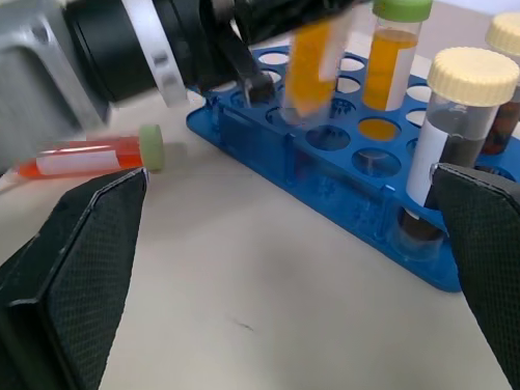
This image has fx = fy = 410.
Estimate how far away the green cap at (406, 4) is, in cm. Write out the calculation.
Actual size: about 3.4 cm
Edges: (375, 0), (430, 8)
Size in pixels = sqrt((430 - 375)^2 + (8 - 0)^2) = 56 px
Depth = focal length * actual size / size in pixels = 410 * 3.4 / 56 = 24.9 cm
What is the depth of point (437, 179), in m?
0.099
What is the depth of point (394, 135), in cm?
25.7
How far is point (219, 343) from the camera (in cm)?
19.1
